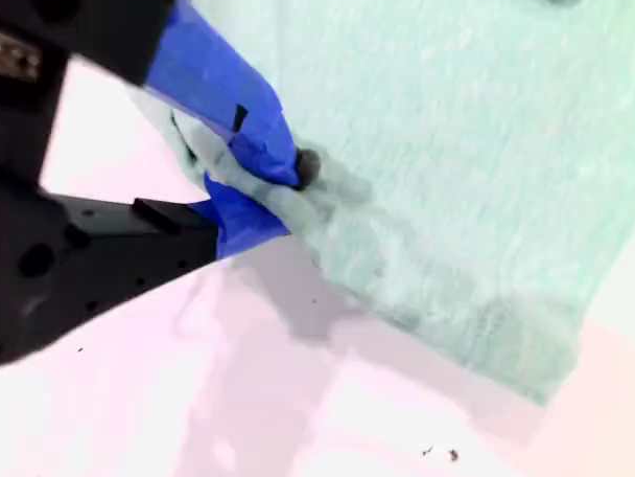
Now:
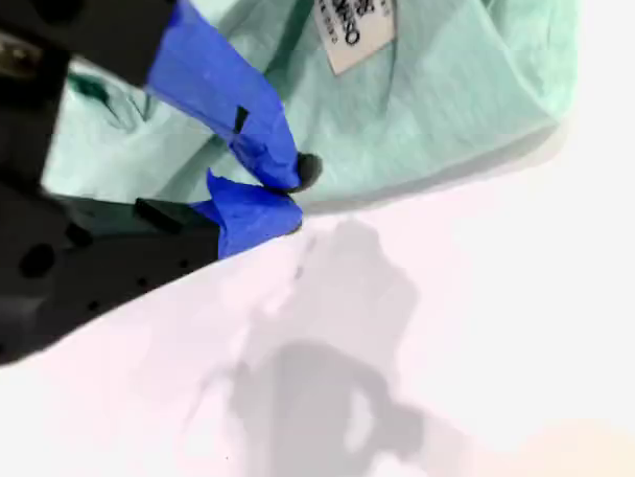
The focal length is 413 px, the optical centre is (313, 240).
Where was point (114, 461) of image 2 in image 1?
[177, 301]
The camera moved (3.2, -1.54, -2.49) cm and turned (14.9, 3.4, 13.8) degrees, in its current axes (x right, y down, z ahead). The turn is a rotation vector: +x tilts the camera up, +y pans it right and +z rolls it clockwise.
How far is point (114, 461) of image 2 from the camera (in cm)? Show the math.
Same point in image 1: (177, 301)
Lens distortion: small
With the camera's turn undone = (177, 301) rotated by (-14.9, -3.4, -13.8) degrees = (170, 458)
Shift in x = 170 - 114 = 56 px
Pixels from centre = 170 - 313 = -143 px
Depth = (focal length * move right - pixels from centre * move ahead) / shift = (413 * 3.2 - (-143) * (-2.49)) / 56 = (1321.6 - 356.07) / 56 = 965.53 / 56 = 17.2 cm
